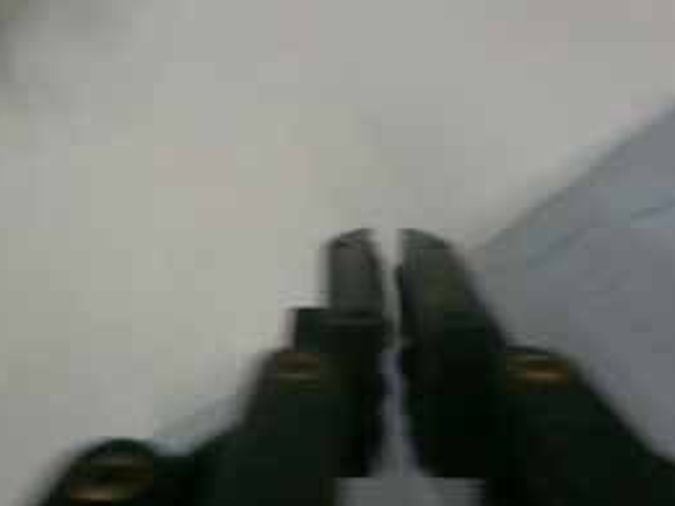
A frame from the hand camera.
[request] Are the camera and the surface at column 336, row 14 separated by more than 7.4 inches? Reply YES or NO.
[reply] YES.
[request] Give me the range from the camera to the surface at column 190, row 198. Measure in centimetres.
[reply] 23.0 centimetres.
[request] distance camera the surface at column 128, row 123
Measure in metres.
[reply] I'd estimate 0.251 metres.
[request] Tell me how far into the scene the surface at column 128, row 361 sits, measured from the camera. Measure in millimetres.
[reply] 199 millimetres or so.
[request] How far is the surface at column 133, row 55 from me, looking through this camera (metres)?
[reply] Somewhere near 0.271 metres.
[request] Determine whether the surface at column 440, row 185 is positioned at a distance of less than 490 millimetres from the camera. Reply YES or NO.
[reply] YES.
